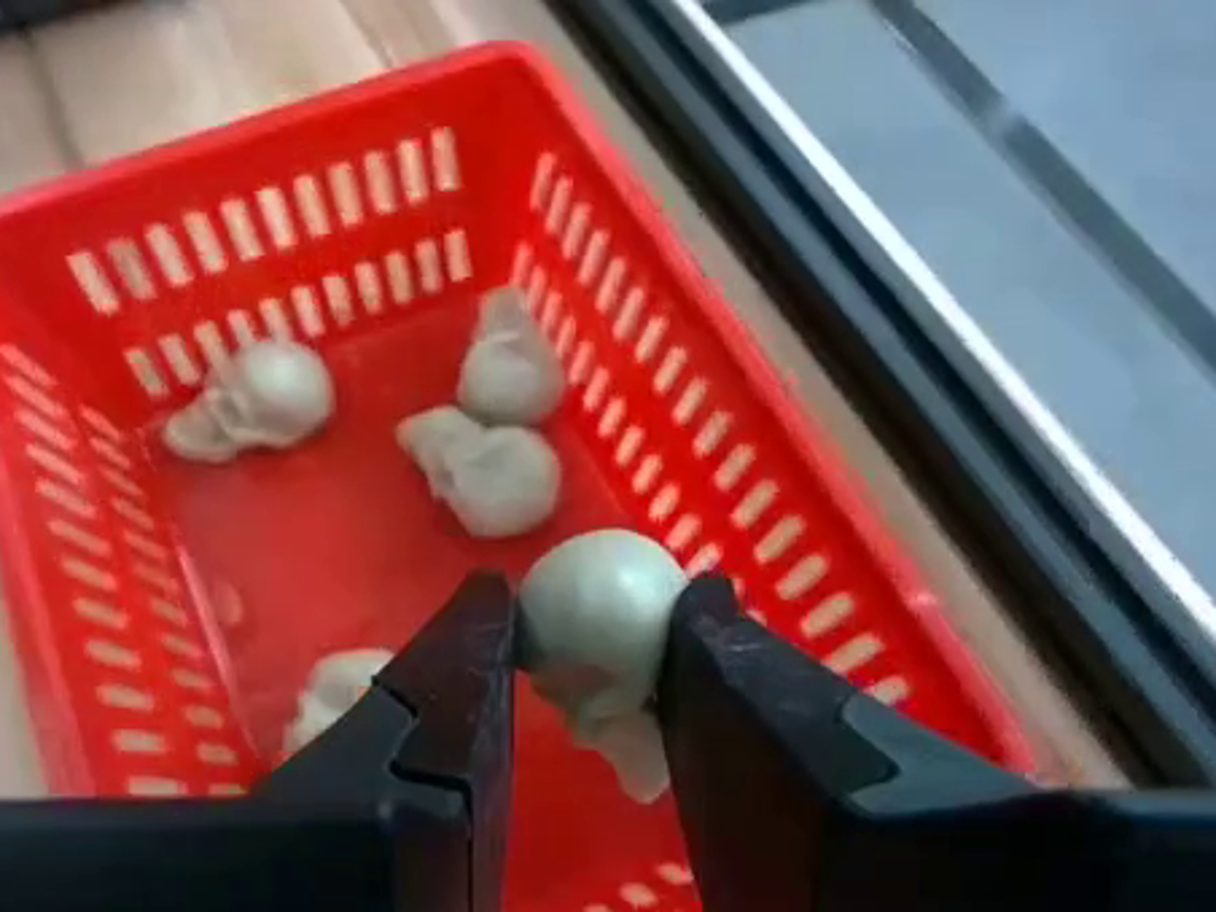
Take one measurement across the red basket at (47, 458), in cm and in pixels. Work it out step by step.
Real span: about 11.7 cm
Edge pixels: (6, 612), (799, 403)
Span in the image = sqrt((799 - 6)^2 + (612 - 403)^2) = 820 px
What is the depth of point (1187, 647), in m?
0.16
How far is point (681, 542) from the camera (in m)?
0.17
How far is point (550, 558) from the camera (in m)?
0.10
